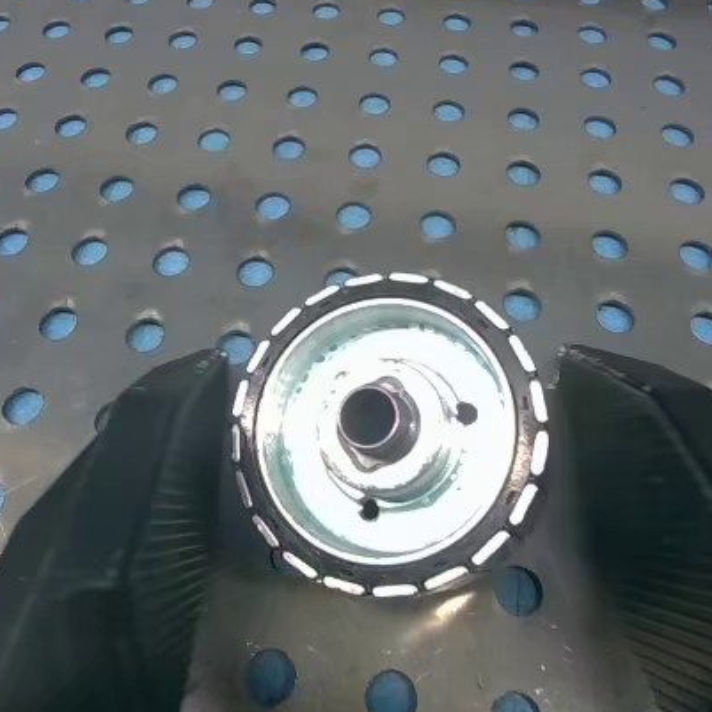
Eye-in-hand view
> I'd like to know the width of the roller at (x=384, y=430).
1.7 inches
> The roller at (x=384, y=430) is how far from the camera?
3.6 inches
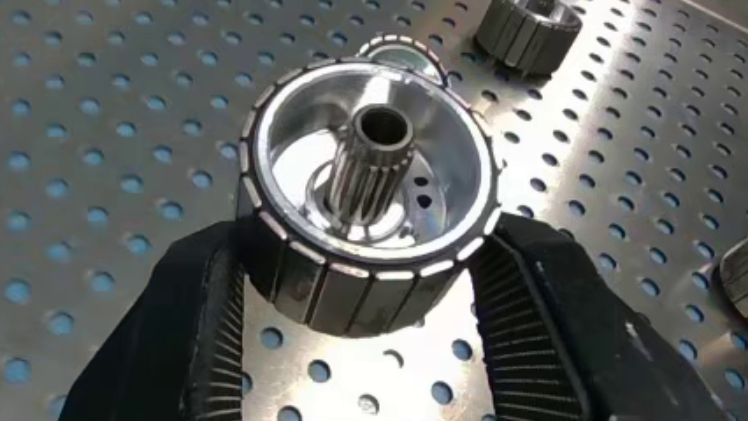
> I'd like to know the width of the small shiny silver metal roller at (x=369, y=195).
1.5 inches
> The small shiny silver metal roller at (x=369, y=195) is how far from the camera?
3.6 inches
